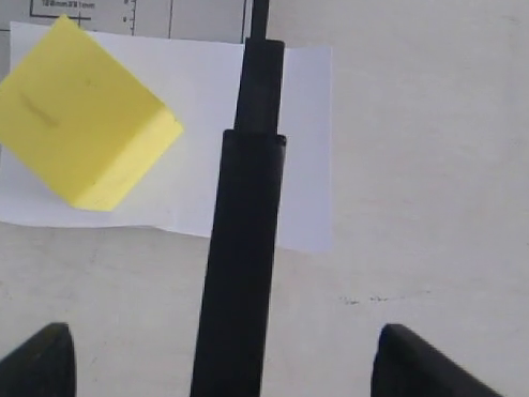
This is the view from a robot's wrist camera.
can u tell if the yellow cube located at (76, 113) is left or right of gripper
left
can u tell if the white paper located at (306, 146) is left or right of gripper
right
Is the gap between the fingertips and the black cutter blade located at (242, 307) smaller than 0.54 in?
no
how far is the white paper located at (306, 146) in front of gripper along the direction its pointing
0.172 m
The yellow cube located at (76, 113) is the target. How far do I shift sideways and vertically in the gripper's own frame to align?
0.063 m left, 0.037 m up
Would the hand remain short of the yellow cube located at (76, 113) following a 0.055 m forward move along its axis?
yes
